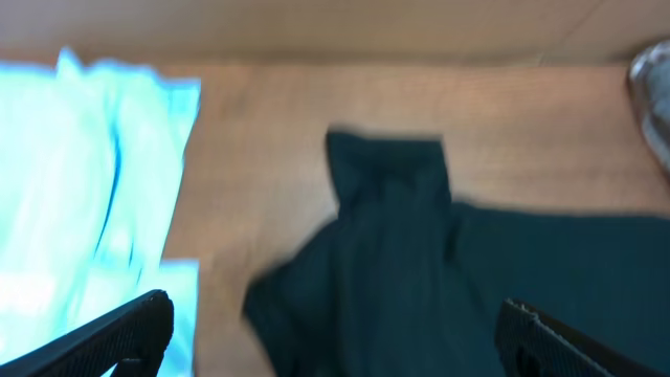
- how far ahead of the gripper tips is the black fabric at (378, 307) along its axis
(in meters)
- Around 0.197 meters.
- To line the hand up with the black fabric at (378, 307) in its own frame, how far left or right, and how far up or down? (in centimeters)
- 4.5 centimeters right, then 19.8 centimeters down.
